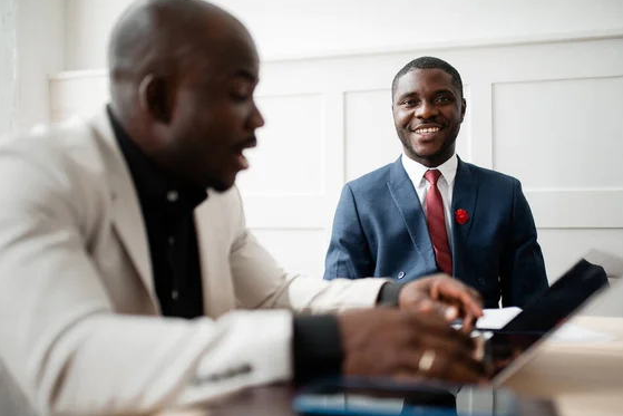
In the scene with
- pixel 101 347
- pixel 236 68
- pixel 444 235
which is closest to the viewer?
pixel 101 347

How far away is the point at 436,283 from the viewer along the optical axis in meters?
0.95

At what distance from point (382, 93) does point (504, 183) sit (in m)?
1.15

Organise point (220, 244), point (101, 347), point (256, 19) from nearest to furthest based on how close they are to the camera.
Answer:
point (101, 347) → point (220, 244) → point (256, 19)

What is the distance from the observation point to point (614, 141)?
2579mm

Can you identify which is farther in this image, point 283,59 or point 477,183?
point 283,59

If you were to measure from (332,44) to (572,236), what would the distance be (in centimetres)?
146

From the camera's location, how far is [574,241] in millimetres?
2639

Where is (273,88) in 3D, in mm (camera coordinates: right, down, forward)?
(-188, -592, 2938)

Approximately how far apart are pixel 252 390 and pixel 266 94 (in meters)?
2.47

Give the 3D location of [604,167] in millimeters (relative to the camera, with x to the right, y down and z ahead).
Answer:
(1288, -176, 2593)

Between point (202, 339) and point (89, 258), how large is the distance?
0.25m

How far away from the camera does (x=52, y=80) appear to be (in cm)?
324

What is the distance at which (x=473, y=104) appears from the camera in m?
2.71

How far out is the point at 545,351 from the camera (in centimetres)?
96

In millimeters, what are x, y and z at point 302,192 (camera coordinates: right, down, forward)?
(-44, -78, 2944)

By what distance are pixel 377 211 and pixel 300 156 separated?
1.22 meters

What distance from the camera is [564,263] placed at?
2.64 meters

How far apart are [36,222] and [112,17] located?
9.65 ft

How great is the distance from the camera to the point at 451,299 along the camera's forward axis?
0.94m

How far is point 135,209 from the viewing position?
31.4 inches
